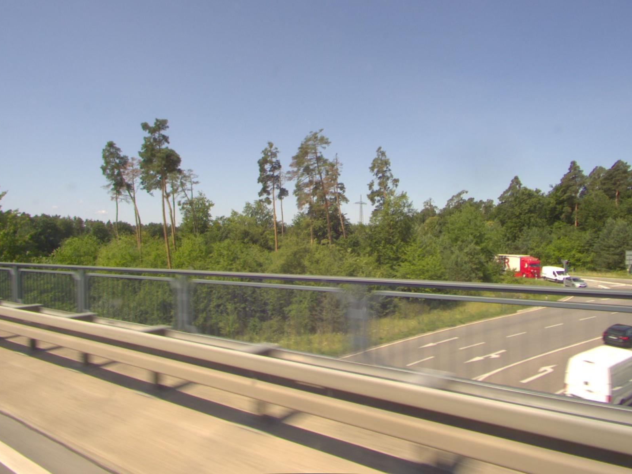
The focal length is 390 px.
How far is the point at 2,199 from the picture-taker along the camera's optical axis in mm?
26241

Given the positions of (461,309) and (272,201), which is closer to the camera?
(461,309)

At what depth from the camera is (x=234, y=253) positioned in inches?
1707

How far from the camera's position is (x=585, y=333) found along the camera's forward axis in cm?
3386

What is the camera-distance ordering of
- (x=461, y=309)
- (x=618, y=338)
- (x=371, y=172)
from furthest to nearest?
(x=371, y=172) → (x=461, y=309) → (x=618, y=338)

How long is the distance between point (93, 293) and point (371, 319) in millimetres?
40179

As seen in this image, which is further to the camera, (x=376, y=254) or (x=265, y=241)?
(x=265, y=241)

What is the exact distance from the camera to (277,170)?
6553cm

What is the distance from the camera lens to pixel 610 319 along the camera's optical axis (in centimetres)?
3904

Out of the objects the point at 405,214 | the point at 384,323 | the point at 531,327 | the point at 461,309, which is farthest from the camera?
the point at 405,214

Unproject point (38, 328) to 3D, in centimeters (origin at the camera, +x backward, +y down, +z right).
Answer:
(-434, 100, -315)

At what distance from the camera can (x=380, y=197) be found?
7257 centimetres

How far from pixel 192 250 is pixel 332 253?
1873cm

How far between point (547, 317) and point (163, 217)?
1744 inches

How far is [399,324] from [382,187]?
30.3m

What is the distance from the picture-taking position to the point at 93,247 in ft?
192

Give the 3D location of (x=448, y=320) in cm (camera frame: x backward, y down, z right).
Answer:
(-3839, 797, 1310)

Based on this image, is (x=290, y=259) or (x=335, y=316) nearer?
(x=335, y=316)

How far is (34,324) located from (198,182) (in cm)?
7487

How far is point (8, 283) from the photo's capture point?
25.2ft

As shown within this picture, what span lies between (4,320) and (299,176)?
2036 inches

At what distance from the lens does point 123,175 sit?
57.9m

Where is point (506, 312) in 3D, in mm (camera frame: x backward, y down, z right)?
(-41143, 7698, 20226)
